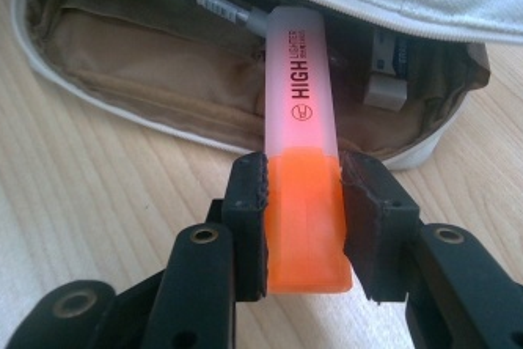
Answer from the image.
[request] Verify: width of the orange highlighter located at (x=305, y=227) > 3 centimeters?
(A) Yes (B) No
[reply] (B) No
